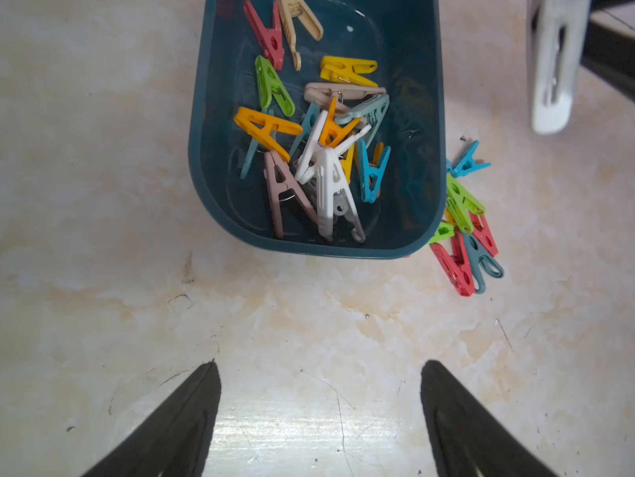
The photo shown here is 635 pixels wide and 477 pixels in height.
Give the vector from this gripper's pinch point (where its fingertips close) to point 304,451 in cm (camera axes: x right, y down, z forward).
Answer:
(-0.9, 9.5, 9.9)

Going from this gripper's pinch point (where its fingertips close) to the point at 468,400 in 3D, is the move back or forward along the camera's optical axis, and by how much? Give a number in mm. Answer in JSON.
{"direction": "back", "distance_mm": 21}

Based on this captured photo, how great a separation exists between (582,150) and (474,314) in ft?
0.907

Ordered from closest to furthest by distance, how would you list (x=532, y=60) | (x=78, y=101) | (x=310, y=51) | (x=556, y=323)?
(x=532, y=60) < (x=78, y=101) < (x=310, y=51) < (x=556, y=323)

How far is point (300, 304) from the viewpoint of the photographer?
20.7cm

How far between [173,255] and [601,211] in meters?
0.490

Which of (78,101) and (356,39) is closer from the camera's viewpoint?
(78,101)

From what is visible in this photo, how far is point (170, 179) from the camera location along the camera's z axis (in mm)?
188

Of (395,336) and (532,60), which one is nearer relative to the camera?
(532,60)

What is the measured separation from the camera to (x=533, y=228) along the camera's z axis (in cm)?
29.9

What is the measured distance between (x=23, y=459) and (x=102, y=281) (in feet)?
0.312

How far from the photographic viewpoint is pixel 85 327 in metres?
0.164

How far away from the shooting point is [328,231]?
0.192 meters

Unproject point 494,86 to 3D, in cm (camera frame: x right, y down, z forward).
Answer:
(20.7, -16.6, 30.9)

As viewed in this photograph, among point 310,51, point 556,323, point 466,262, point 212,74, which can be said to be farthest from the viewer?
point 556,323

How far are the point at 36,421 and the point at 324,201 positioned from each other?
0.681ft

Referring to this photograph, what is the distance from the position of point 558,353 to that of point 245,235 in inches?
13.71

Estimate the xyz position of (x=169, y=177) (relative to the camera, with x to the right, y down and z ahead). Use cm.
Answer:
(-10.6, -4.1, 18.8)

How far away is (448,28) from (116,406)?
0.440m

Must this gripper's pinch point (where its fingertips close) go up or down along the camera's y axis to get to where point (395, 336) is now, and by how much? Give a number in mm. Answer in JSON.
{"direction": "down", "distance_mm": 29}

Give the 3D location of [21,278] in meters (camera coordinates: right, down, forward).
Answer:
(-0.176, 0.022, 0.157)

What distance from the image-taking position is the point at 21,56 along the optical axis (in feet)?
0.552

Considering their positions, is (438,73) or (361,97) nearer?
(438,73)

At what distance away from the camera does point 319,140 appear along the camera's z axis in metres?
0.202

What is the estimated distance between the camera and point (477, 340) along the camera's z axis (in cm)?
25.6

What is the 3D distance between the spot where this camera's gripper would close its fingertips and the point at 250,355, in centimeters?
11.0

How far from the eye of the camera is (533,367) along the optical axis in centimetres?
27.4
